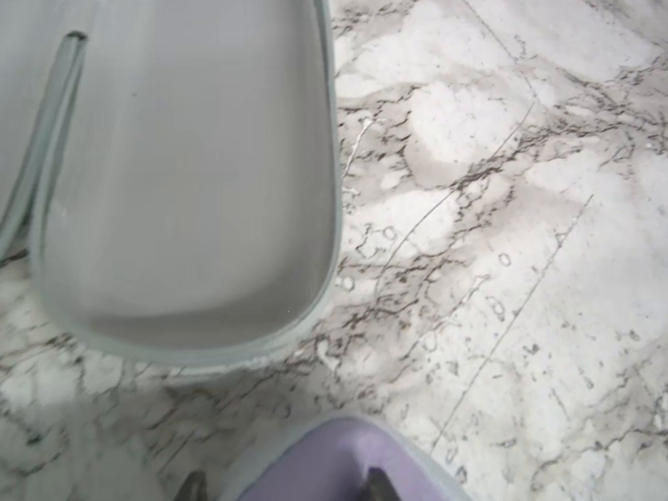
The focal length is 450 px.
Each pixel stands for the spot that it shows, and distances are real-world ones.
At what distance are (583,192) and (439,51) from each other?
0.090 meters

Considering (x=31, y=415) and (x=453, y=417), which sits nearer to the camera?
(x=31, y=415)

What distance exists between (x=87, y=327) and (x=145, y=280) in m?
0.020

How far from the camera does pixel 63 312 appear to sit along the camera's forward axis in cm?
10.8

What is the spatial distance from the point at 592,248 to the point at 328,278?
0.134 meters

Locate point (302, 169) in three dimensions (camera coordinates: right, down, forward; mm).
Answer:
(-11, -26, 154)

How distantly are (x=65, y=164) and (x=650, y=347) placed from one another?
22.8cm

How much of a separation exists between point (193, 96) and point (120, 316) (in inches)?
2.97

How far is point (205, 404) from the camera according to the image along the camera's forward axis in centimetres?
12.0

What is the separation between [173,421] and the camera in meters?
0.115

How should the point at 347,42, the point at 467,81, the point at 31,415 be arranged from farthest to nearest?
the point at 467,81 > the point at 347,42 > the point at 31,415

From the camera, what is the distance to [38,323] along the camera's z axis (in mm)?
109

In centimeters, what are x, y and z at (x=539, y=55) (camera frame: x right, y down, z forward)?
(10.7, -9.8, 25.5)

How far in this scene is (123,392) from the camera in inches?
4.41

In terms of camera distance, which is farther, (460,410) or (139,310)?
(460,410)

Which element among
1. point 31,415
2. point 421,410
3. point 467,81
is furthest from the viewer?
point 467,81

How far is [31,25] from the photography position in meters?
0.138

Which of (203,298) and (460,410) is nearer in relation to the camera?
(203,298)

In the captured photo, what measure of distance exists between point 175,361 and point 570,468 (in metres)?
0.135

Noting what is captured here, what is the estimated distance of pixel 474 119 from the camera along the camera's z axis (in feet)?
0.692

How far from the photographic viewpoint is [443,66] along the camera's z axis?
0.713 ft

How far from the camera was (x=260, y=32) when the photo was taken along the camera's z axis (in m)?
0.167

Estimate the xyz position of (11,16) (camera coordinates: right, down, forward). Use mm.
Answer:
(-108, -73, 135)
